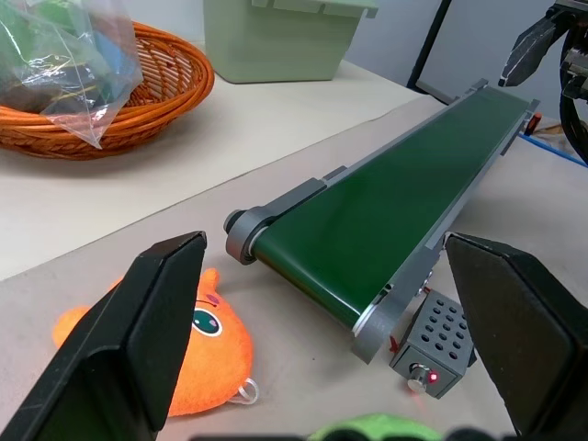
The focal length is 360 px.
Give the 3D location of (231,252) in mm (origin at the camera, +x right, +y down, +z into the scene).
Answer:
(-41, 19, 233)

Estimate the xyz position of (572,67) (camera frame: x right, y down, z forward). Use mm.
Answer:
(185, -103, 238)

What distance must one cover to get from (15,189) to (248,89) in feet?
1.201

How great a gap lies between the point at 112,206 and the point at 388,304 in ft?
0.816

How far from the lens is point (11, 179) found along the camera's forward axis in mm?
316

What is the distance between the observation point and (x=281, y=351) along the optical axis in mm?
242

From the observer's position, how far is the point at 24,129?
0.865 ft

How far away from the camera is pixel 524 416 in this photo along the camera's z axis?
0.069m

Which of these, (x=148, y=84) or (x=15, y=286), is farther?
(x=148, y=84)

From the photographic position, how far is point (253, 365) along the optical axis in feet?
0.753

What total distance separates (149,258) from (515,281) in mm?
76

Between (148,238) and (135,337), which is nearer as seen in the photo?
(135,337)

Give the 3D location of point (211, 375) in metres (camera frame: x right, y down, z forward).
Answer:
(-0.043, 0.079, 0.186)

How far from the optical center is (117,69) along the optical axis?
323 millimetres

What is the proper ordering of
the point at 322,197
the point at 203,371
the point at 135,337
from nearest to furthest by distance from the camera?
1. the point at 135,337
2. the point at 203,371
3. the point at 322,197

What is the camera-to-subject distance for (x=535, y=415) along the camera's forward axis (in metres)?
0.067

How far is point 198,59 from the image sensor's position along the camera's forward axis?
419mm

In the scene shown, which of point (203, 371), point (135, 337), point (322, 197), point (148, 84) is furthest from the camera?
point (148, 84)

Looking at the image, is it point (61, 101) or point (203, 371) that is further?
point (61, 101)

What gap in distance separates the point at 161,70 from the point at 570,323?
19.24 inches

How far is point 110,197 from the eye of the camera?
32.5 centimetres

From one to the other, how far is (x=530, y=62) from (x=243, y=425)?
0.281 meters
